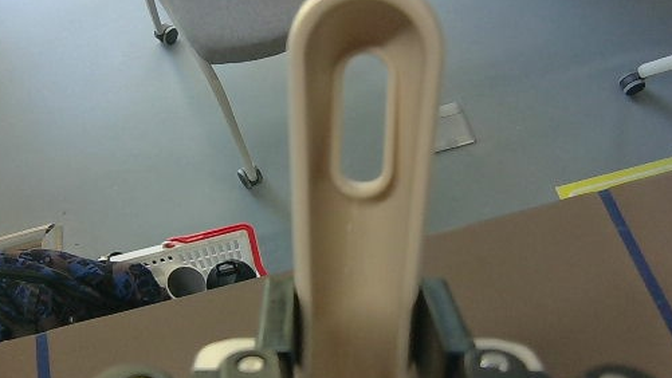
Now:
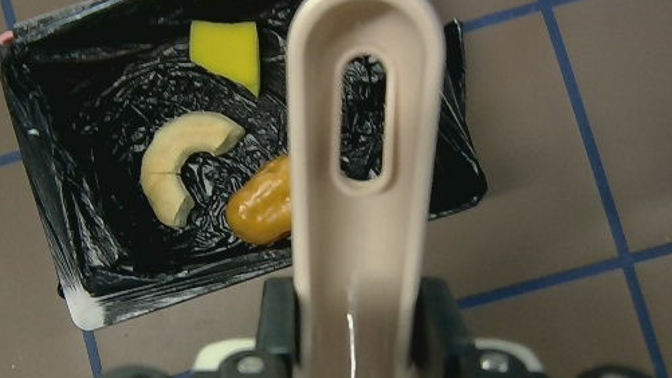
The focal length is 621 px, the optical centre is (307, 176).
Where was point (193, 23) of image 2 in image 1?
out of view
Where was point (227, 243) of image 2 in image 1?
out of view
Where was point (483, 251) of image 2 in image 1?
out of view
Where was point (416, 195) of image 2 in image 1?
moved
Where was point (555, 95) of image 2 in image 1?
out of view
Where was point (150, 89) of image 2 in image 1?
out of view
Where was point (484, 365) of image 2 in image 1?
on the gripper
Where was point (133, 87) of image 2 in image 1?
out of view
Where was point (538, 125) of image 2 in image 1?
out of view
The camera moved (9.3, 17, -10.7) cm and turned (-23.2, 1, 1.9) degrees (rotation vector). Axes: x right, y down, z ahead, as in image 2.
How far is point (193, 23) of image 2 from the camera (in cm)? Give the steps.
In image 1: out of view, so can't triangulate
Depth ≈ 49.1 cm
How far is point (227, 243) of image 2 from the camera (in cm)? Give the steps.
In image 1: out of view, so can't triangulate
Depth ≈ 48.9 cm
